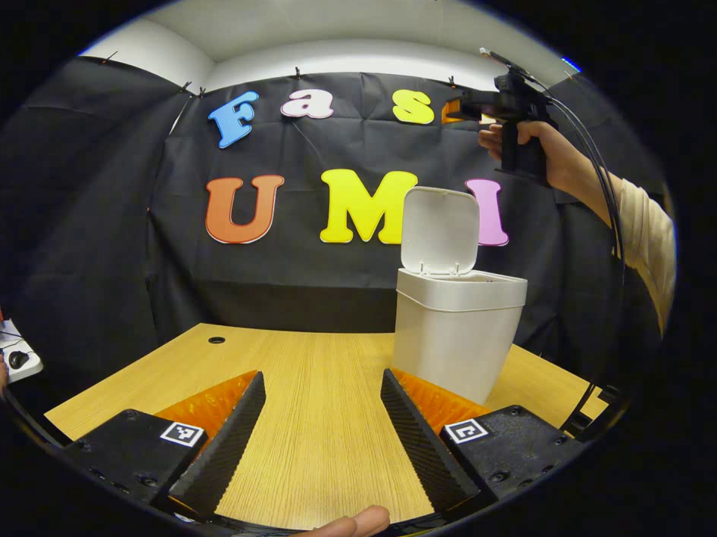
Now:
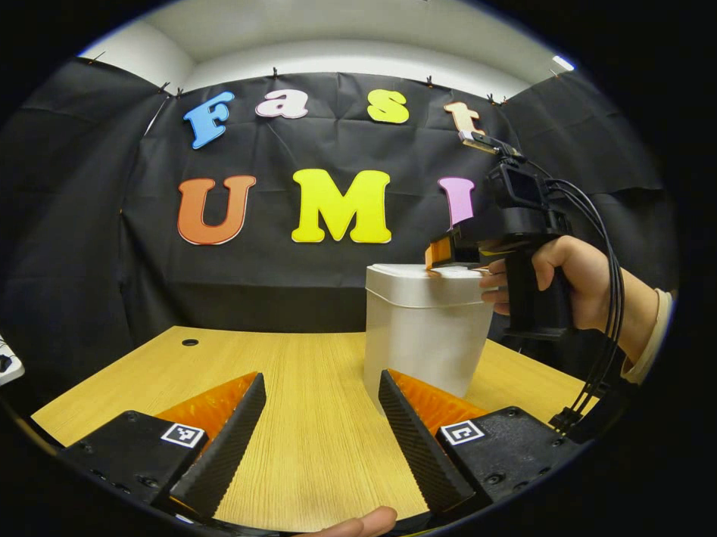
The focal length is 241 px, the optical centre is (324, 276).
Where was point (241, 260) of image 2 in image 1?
[270, 259]
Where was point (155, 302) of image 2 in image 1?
[182, 299]
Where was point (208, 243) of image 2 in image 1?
[237, 241]
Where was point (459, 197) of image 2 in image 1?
[487, 199]
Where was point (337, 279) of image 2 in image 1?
[365, 280]
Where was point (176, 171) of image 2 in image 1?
[203, 170]
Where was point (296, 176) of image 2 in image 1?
[324, 176]
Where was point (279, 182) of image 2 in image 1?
[307, 182]
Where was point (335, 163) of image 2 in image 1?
[362, 164]
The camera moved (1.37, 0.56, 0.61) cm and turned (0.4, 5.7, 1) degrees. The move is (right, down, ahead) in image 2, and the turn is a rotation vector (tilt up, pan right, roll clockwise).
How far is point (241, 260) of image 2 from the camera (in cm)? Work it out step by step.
In image 1: (270, 259)
Lens distortion: small
Without the rotation = (270, 259) rotated by (-0.4, -5.7, -1) degrees = (244, 261)
Parallax in x = 244 - 241 = 3 px, too small to triangulate
Estimated depth ≈ 73.4 cm
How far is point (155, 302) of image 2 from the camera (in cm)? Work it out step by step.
In image 1: (182, 299)
Lens distortion: too large to triangulate
Estimated depth ≈ 71.0 cm
